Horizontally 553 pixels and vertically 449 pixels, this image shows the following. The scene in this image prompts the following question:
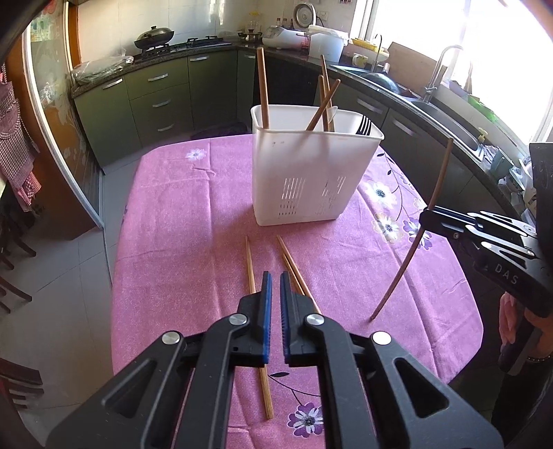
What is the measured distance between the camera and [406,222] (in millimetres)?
342

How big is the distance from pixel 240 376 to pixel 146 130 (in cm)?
173.9

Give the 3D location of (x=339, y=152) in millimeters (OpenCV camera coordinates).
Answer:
(69, -78, 207)

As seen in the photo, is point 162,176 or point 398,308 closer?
point 398,308

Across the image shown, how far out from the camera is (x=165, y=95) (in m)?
1.19

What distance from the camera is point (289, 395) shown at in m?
0.18

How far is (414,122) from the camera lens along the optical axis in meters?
0.57

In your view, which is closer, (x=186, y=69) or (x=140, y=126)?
(x=186, y=69)

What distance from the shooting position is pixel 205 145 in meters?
0.42

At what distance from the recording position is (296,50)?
1064 millimetres

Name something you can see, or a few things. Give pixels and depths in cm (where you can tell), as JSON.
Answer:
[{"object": "sink", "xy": [446, 117]}, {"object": "stove", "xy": [154, 51]}, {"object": "white utensil holder", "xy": [311, 173], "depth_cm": 22.9}, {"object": "black fork", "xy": [363, 126], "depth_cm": 22.6}, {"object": "pink flowered tablecloth", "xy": [193, 214], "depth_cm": 30.7}]

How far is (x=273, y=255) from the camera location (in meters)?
0.28

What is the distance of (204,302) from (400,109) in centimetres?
83.4

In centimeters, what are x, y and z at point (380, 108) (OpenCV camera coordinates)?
(41.4, -46.2, 66.4)

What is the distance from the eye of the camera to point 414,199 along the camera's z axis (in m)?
0.38

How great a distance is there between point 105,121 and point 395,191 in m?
1.73

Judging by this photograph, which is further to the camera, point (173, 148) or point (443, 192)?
point (443, 192)

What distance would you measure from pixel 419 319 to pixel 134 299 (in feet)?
1.30
